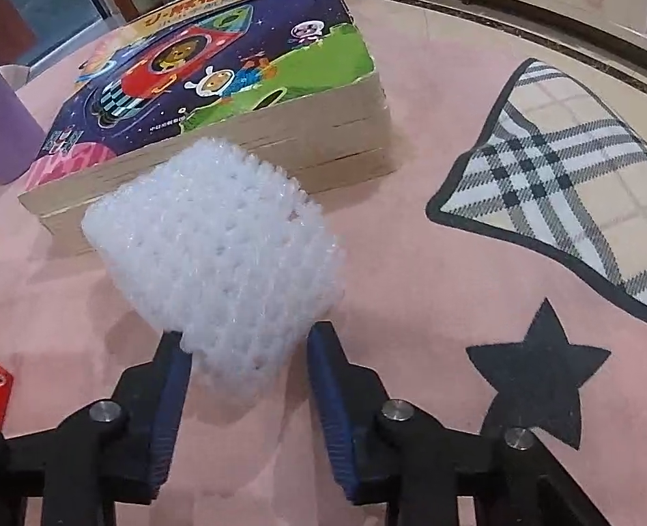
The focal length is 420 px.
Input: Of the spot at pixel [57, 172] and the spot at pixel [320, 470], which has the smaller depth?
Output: the spot at pixel [320, 470]
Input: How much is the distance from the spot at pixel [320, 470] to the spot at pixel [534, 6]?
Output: 53.1 inches
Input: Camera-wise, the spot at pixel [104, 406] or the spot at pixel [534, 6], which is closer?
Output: the spot at pixel [104, 406]
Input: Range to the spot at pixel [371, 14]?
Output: 52.5 inches
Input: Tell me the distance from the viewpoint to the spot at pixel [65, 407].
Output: 5.4 inches
